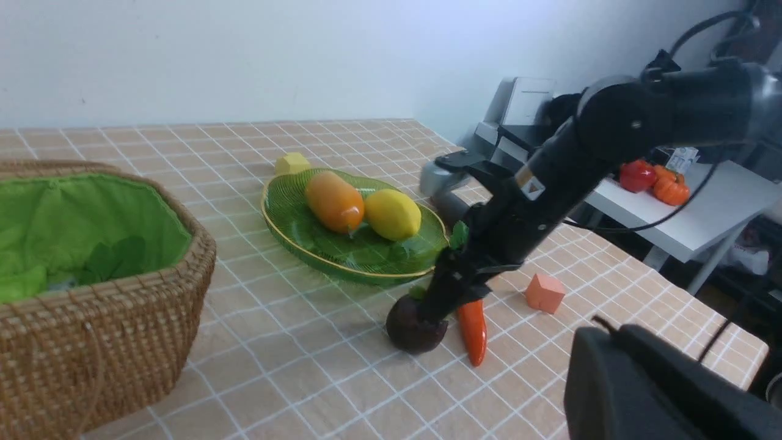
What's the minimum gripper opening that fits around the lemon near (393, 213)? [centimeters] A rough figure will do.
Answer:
roughly 7 centimeters
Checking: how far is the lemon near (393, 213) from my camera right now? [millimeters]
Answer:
Around 701 millimeters.
